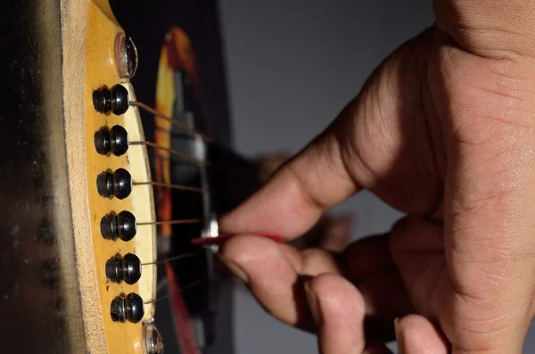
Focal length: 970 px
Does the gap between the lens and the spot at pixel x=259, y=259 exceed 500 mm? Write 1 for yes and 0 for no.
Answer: 0
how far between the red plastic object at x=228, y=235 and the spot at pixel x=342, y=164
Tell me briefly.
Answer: Best guess: 41 mm.
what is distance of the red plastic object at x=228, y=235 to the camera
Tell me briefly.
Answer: Approximately 292 mm.
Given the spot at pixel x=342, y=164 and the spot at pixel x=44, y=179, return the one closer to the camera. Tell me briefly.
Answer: I'd say the spot at pixel x=44, y=179.
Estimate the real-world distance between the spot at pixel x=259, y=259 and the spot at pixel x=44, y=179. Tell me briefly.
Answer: Approximately 97 mm.
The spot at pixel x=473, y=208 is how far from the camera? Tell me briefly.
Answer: Roughly 223 mm.
